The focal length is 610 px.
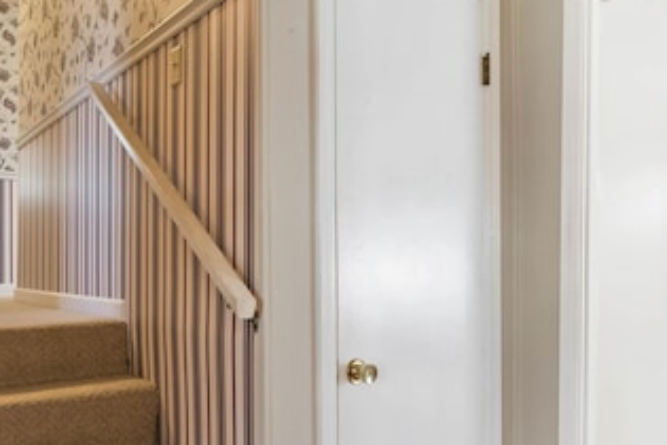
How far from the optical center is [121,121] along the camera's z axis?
217cm

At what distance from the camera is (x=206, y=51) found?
1.79 metres

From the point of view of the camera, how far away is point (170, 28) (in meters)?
1.95

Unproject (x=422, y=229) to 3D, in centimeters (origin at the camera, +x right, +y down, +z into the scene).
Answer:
(27, 3, 186)

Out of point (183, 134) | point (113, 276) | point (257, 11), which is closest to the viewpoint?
point (257, 11)

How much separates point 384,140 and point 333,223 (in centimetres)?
31

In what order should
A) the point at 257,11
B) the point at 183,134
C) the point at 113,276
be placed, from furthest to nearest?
the point at 113,276 → the point at 183,134 → the point at 257,11

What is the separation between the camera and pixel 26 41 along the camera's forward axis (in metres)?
3.54

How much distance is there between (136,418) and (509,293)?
1.33 metres

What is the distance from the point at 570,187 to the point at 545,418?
29.9 inches

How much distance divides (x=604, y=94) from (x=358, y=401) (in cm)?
166

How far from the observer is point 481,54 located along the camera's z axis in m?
2.06

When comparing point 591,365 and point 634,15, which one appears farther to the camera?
point 634,15

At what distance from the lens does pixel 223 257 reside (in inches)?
63.1

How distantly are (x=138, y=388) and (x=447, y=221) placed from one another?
1.15m

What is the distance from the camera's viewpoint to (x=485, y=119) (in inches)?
80.8

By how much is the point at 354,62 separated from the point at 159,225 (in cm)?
83

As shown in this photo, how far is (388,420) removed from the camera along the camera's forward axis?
1723mm

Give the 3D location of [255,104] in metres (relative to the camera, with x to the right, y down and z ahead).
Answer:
(-0.20, -0.29, 1.55)

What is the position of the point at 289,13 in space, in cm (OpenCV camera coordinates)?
(-12, -53, 159)

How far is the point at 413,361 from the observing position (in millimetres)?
1800

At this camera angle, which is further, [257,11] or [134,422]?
[134,422]
